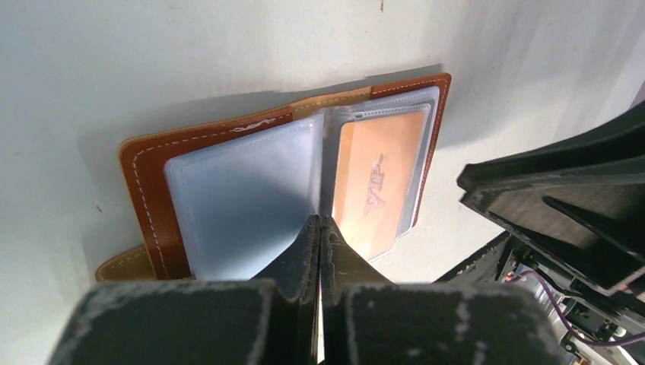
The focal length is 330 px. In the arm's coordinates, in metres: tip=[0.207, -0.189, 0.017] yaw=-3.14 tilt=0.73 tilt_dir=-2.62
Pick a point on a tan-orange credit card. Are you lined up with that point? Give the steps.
Tan-orange credit card: pixel (379, 141)
Where the gripper would land if lowered straight down: (305, 210)
Gap right in the image ≈ 0.036 m
Gap up in the image ≈ 0.030 m
Image right, in the arm's axes = (cos(yaw), sin(yaw)) = (cos(-3.14), sin(-3.14)) = (-1.000, -0.002)
Image up, in the arm's axes = (-sin(yaw), cos(yaw)) = (0.002, -1.000)
Move = gap right * image right + gap up * image up = 0.036 * (-1.000, -0.002) + 0.030 * (0.002, -1.000) = (-0.036, -0.030) m
Goal = tip + move = (0.207, -0.189) + (-0.036, -0.030) = (0.171, -0.219) m
Distance to move = sqrt((-0.036)^2 + (-0.030)^2) = 0.047 m
Lined up (within 0.02 m)? 0.047 >= 0.02, so no
